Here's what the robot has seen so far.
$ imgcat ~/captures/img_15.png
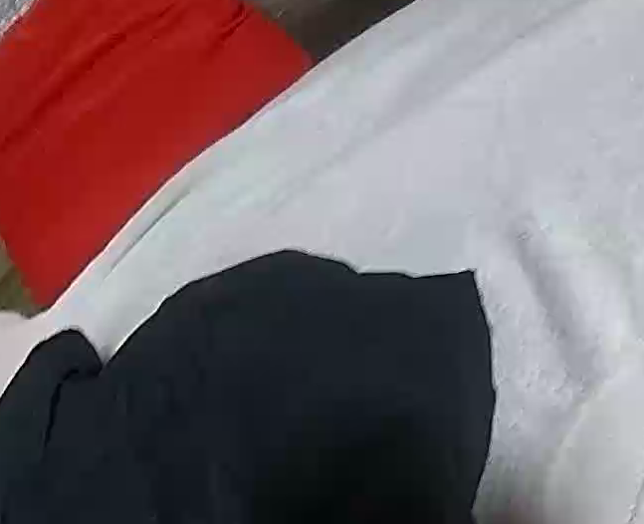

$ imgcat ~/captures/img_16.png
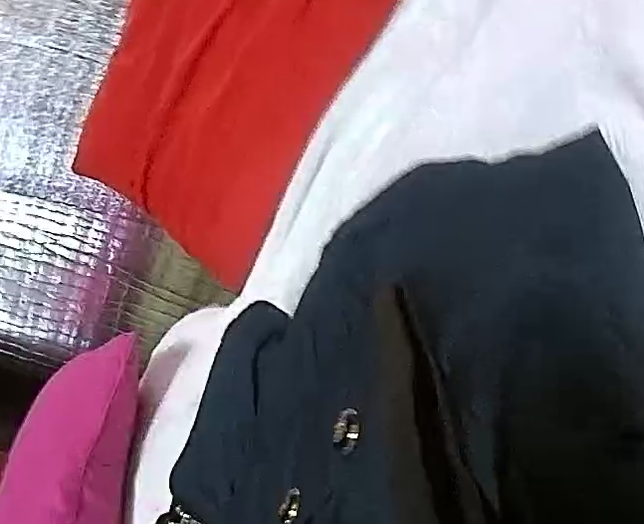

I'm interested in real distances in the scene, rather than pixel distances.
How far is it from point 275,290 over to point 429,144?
Around 21.8 cm, point to point.
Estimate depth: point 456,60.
Close to 35.4 cm.
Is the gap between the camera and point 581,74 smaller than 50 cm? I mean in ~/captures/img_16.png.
yep
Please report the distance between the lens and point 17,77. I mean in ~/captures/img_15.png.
About 66.5 cm.
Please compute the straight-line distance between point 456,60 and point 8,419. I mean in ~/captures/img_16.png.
That's roughly 95.3 cm.
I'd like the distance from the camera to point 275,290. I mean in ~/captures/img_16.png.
Its depth is about 51.4 cm.
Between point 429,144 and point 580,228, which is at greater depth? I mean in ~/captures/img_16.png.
The more distant is point 429,144.
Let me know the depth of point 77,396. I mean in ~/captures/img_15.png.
Close to 29.4 cm.
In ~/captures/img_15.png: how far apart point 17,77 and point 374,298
Close to 65.7 cm.
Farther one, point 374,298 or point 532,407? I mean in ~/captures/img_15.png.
I'd go with point 374,298.
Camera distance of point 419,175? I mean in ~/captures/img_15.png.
That's 29.8 cm.
